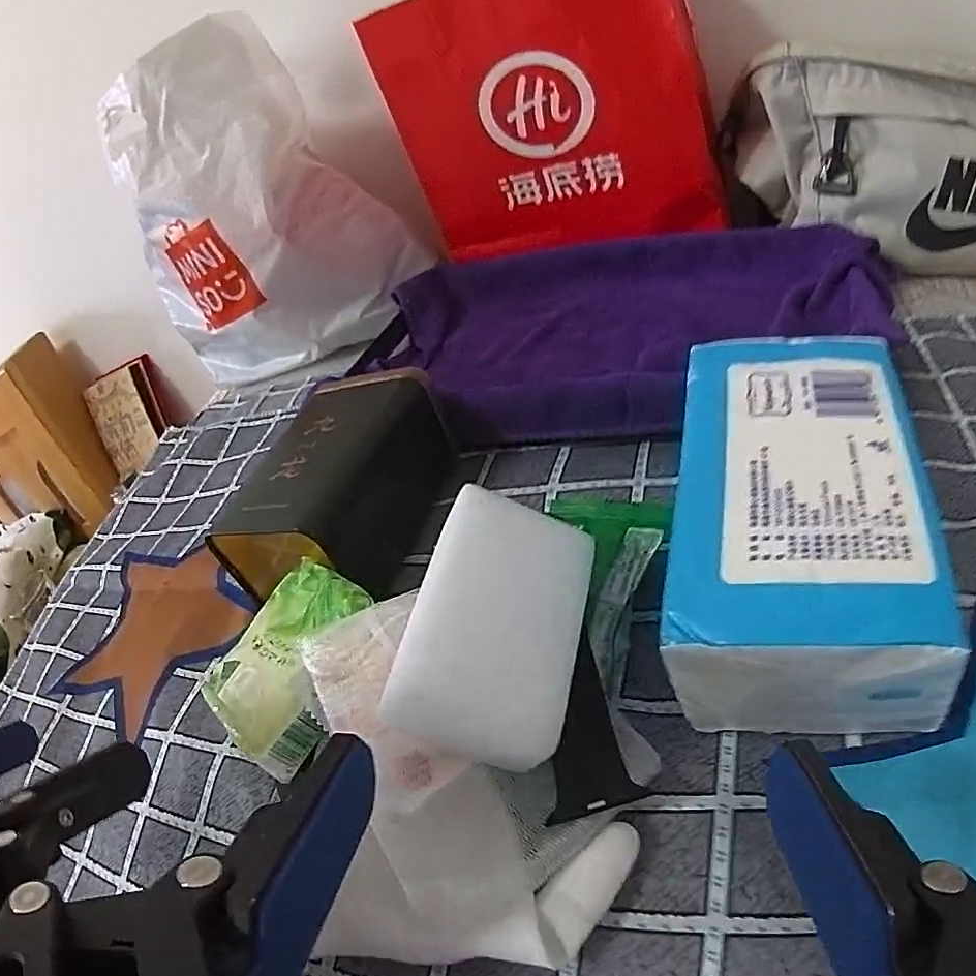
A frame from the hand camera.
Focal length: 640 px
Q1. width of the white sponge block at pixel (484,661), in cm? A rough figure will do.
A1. 5

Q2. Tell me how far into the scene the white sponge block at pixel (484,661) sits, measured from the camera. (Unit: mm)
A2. 177

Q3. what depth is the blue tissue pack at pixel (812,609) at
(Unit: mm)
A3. 167

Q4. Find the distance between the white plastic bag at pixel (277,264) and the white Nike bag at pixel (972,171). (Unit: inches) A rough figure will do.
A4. 20

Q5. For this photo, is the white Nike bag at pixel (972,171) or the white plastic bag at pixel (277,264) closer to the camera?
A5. white Nike bag

